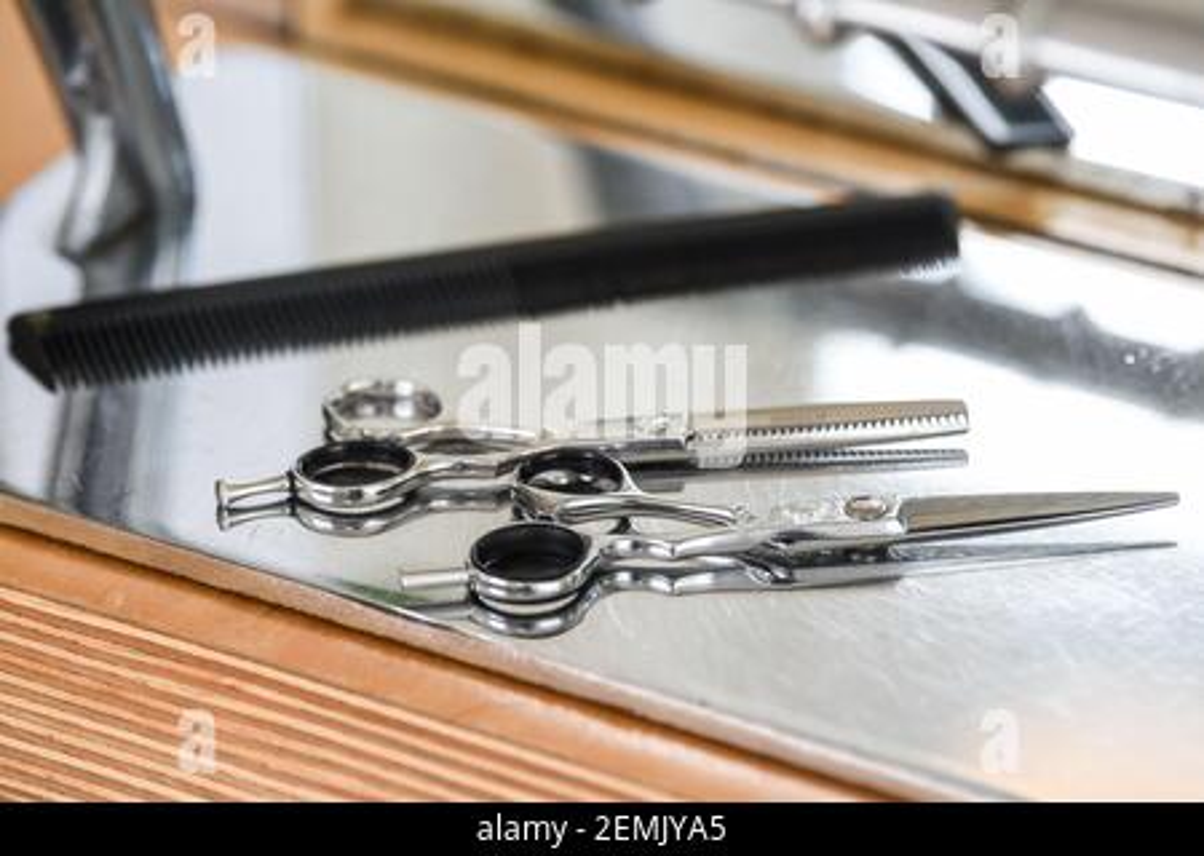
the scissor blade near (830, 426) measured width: 1 centimeter
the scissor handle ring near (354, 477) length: 3 centimeters
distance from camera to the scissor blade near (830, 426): 77 centimeters
